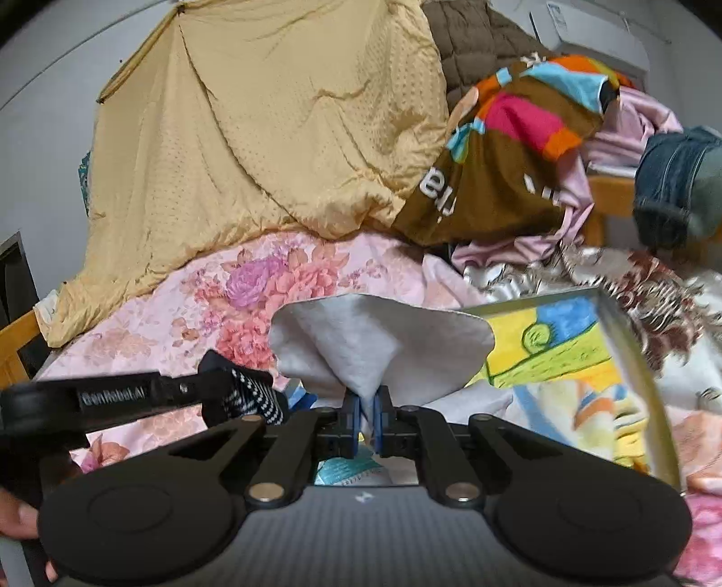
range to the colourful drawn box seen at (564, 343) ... 30 centimeters
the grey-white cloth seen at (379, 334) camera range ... 13 centimeters
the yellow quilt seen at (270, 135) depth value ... 82 centimeters
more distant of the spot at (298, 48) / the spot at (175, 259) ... the spot at (298, 48)
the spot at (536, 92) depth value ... 42 centimeters
